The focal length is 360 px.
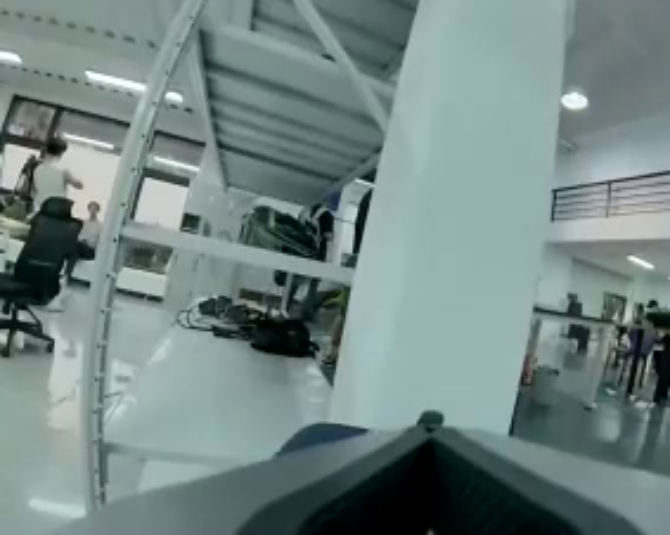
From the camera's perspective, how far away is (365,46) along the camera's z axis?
1.190 metres

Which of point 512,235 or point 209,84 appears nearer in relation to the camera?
point 512,235

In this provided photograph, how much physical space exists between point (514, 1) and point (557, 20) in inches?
4.14

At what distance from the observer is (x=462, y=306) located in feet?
1.634

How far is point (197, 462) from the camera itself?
0.642m

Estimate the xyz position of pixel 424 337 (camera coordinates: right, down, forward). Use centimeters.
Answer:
(12.5, 10.2, 49.4)

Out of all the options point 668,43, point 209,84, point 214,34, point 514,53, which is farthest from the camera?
point 668,43

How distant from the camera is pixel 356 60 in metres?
1.291

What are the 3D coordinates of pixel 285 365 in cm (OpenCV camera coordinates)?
(-18.9, 36.1, 133.1)

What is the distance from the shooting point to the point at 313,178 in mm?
1699

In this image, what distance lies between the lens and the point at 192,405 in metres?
0.857

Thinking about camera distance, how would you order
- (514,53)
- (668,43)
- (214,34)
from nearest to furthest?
(514,53)
(214,34)
(668,43)

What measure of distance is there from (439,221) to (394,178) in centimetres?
12.7

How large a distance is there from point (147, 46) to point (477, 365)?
171.19 inches

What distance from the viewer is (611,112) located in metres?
4.855

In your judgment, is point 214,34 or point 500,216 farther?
point 214,34

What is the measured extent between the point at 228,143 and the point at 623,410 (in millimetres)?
3307

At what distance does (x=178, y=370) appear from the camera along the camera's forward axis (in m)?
1.058

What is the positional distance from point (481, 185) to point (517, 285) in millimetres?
169

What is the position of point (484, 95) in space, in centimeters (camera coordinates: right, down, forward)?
(22.5, -27.5, 49.1)

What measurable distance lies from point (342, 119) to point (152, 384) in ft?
2.870

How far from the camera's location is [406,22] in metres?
0.993

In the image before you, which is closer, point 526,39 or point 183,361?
point 526,39
